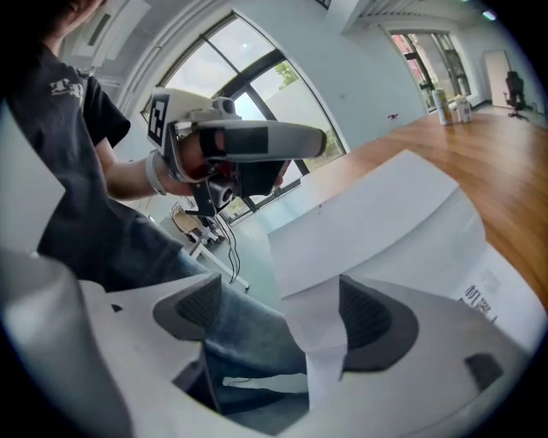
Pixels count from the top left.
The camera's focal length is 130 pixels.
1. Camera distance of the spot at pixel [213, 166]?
The camera is 13.2 centimeters from the spot at pixel [213, 166].
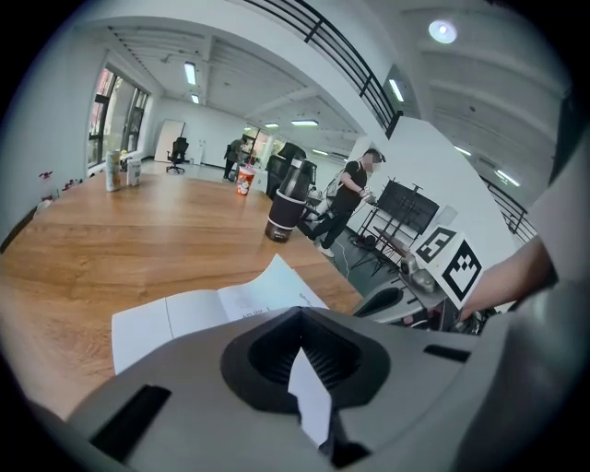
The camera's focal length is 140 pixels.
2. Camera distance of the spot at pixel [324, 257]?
The camera is 46.5 centimeters from the spot at pixel [324, 257].
